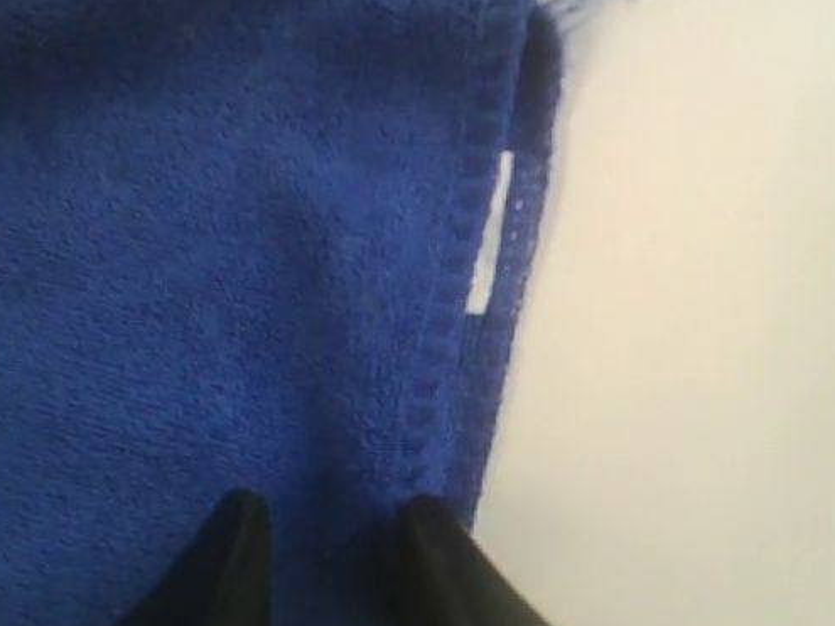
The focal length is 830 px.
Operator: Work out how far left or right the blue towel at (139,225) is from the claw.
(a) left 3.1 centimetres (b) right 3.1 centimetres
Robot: a
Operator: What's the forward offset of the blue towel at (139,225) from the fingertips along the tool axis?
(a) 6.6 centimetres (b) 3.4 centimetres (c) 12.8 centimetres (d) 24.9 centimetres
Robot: b
